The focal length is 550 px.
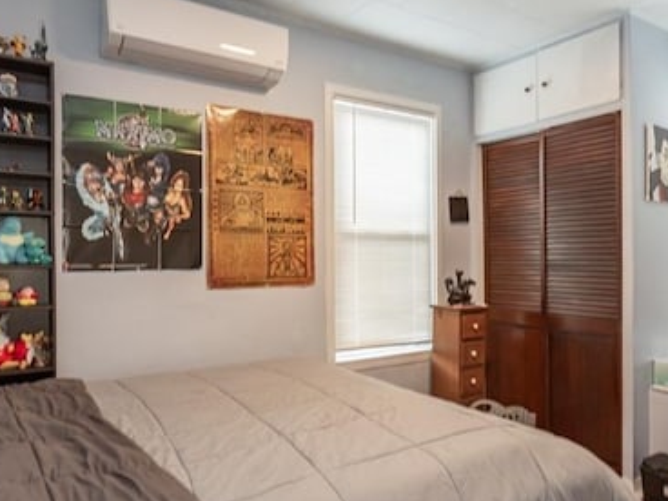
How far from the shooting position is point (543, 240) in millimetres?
3494

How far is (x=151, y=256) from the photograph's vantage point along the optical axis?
2738mm

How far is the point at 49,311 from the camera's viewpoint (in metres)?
2.39

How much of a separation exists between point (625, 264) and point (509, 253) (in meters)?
0.85

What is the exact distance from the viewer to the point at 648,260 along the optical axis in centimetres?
304

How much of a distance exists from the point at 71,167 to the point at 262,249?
101cm

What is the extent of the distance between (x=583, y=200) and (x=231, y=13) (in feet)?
7.33

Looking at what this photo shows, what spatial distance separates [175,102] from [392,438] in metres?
2.03

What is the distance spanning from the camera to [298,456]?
1.47m

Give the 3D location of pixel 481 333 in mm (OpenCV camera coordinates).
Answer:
(958, 533, 3525)

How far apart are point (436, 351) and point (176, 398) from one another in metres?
1.98

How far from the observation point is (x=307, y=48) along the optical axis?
3.24m

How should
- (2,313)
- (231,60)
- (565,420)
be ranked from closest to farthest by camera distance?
(2,313), (231,60), (565,420)

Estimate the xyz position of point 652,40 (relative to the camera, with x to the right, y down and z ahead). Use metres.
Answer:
(1.82, -1.20, 3.11)

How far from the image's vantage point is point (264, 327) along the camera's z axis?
306cm

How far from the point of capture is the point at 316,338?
3.23 meters

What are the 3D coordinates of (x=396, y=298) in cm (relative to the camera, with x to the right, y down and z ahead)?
(42, 32, 364)

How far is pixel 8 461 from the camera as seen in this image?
1350 millimetres

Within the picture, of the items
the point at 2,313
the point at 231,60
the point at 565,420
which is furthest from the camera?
the point at 565,420

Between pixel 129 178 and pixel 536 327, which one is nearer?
pixel 129 178

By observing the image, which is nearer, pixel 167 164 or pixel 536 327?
pixel 167 164

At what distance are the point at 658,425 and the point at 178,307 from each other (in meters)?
2.67

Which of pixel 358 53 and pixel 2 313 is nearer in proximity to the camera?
pixel 2 313
